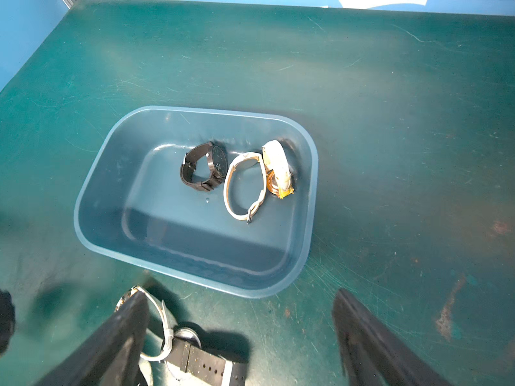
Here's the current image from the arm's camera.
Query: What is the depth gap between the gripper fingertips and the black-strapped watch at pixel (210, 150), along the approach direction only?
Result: 185 mm
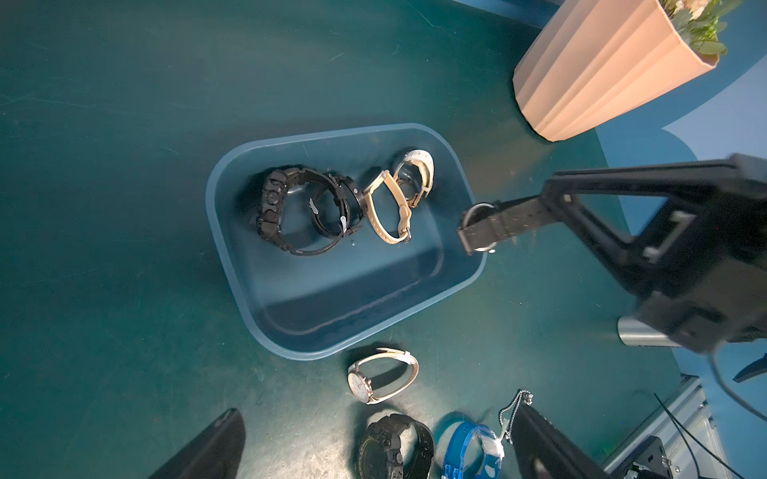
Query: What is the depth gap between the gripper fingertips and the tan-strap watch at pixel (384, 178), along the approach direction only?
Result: 224 mm
